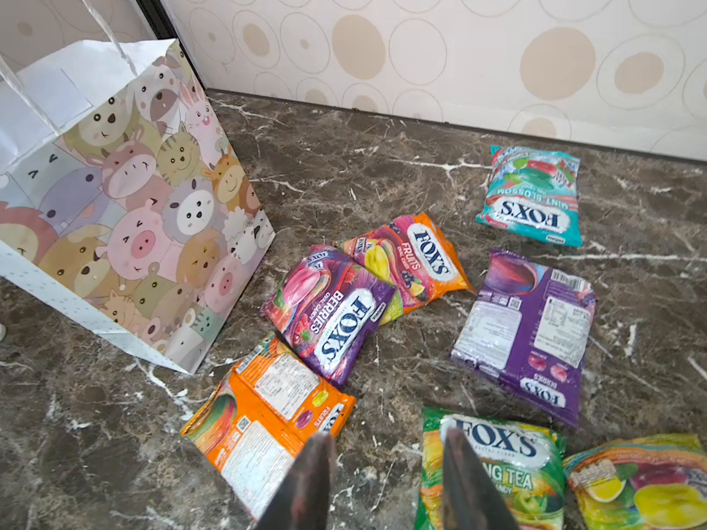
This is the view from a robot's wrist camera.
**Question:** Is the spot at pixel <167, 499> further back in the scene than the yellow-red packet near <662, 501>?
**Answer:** Yes

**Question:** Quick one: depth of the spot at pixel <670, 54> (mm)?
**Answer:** Somewhere near 432 mm.

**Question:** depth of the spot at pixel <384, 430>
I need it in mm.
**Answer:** That's 380 mm.

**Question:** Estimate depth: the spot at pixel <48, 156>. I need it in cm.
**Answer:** About 26.7 cm from the camera.

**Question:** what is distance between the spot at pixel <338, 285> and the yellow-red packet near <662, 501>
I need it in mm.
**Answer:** It's about 338 mm.

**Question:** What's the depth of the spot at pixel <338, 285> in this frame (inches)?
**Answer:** Estimated at 16.5 in.

